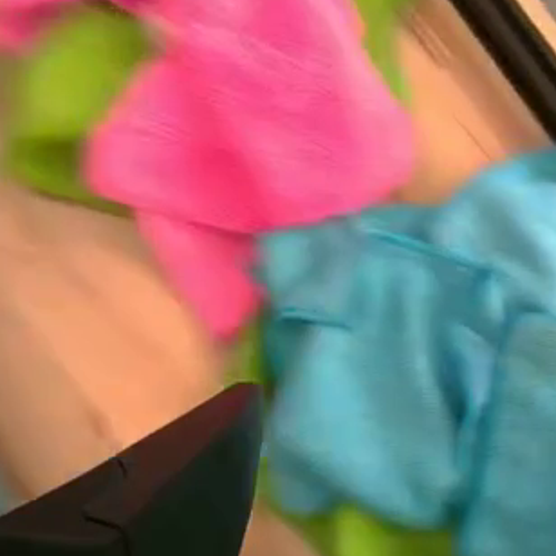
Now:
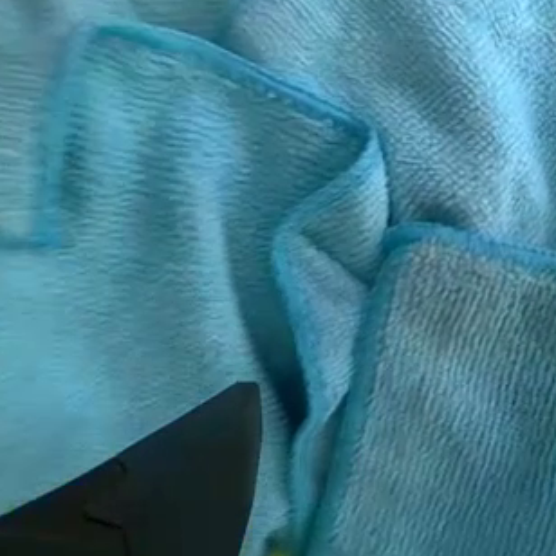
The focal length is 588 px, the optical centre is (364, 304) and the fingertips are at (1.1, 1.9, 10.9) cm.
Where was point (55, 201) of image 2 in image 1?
[351, 308]
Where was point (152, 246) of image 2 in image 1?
[390, 330]
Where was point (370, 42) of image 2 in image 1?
[491, 235]
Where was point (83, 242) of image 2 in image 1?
[361, 327]
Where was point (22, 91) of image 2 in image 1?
[341, 263]
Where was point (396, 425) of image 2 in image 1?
[515, 421]
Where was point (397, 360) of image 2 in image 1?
[513, 382]
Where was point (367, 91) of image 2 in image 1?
[491, 255]
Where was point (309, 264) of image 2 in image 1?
[466, 335]
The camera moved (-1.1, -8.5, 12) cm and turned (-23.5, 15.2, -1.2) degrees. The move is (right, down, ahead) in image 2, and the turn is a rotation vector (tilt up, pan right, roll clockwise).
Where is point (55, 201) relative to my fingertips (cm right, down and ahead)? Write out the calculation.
Same point in image 1: (351, 308)
Lens distortion: small
Without the rotation = (351, 308) rotated by (23.5, -15.2, 1.2) degrees = (182, 44)
Parallax in y = 44 - 201 = -157 px
Pixels from centre = 44 - 304 = -260 px
Depth = (focal length × move down - pixels from centre × move ahead) / parallax = (588 × (-8.5) - (-260) × 12) / (-157) = (-4998 - (-3120)) / (-157) = -1878 / (-157) = 12.0 cm
Right of the camera = (x - centre x) × depth / focal length = (55 - 364) × 12.0 / 588 = -6.3 cm
Down from the camera = (y - centre y) × depth / focal length = (201 - 304) × 12.0 / 588 = -2.1 cm
Offset = (right, down, depth) - fingertips = (-6.3, -2.1, 12.0) - (1.1, 1.9, 10.9) = (-7.4, -4.0, 1.1) cm
Is that point where the fingertips would close? no
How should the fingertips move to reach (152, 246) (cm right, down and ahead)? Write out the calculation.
Same point in image 1: (390, 330)
Lens distortion: small
Without the rotation = (390, 330) rotated by (23.5, -15.2, 1.2) degrees = (228, 73)
Parallax in y = 73 - 246 = -173 px
Pixels from centre = 73 - 304 = -231 px
Depth = (focal length × move down - pixels from centre × move ahead) / parallax = (588 × (-8.5) - (-231) × 12) / (-173) = (-4998 - (-2772)) / (-173) = -2226 / (-173) = 12.9 cm
Right of the camera = (x - centre x) × depth / focal length = (152 - 364) × 12.9 / 588 = -4.7 cm
Down from the camera = (y - centre y) × depth / focal length = (246 - 304) × 12.9 / 588 = -1.3 cm
Offset = (right, down, depth) - fingertips = (-4.7, -1.3, 12.9) - (1.1, 1.9, 10.9) = (-5.8, -3.2, 2.0) cm
Is that point where the fingertips would close? no
